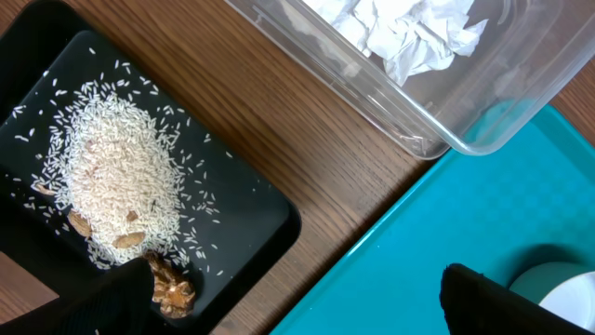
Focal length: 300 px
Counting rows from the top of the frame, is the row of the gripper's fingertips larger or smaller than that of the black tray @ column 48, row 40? The row number is larger for the gripper's fingertips.
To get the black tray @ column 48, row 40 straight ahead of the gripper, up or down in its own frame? Shift up.
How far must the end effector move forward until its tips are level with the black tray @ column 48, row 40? Around 201mm to go.
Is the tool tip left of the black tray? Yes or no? no
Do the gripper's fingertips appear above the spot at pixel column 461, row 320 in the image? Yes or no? Yes.
